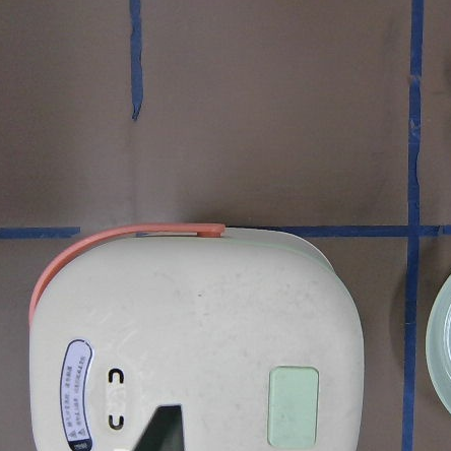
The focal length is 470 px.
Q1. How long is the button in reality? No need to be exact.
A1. around 0.04 m

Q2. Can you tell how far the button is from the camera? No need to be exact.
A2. around 0.25 m

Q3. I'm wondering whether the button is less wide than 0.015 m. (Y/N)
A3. N

